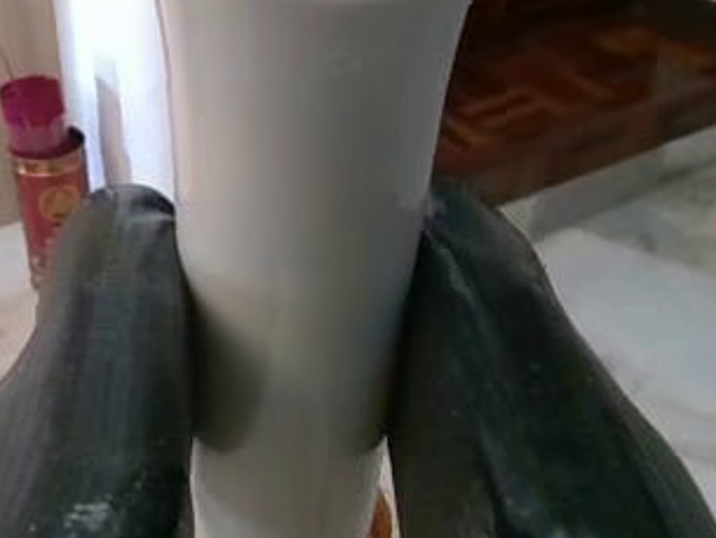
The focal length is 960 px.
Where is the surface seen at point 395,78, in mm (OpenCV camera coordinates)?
(3, -13, 68)

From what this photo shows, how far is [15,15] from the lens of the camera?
1.237 meters

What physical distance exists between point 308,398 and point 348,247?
0.016 metres

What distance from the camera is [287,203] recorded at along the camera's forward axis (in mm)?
72

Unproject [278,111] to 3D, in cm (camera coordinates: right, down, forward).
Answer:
(-0.6, -1.1, 6.7)

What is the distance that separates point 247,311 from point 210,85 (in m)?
0.020

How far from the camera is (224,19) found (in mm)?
63

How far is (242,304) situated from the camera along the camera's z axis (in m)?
0.078

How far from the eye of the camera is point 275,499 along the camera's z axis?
9.6 centimetres

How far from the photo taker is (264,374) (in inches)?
3.25

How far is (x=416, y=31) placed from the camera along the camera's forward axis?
0.217ft

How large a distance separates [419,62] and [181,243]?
1.01 inches

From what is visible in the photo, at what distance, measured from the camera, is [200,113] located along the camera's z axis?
7.0 centimetres

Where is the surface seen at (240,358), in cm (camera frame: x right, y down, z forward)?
(-1.0, 0.7, 8.1)

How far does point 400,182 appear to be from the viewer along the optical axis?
2.96 inches
